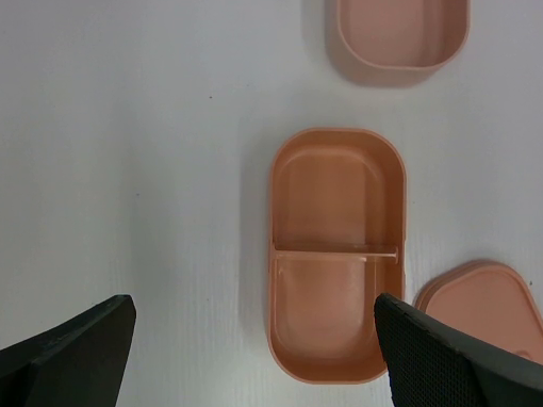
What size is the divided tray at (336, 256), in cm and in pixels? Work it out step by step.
Physical size ≈ 19.3 cm
Edges: (337, 129), (337, 384)
Size in the image = 384 - 129 = 255 px
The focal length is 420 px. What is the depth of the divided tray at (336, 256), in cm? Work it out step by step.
Depth = focal length * physical size / size in the image = 420 * 19.3 / 255 = 31.8 cm
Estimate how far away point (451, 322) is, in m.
0.343
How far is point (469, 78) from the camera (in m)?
0.351
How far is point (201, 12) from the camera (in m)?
0.344
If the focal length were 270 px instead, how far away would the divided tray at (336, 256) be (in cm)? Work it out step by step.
Depth = focal length * physical size / size in the image = 270 * 19.3 / 255 = 20.4 cm
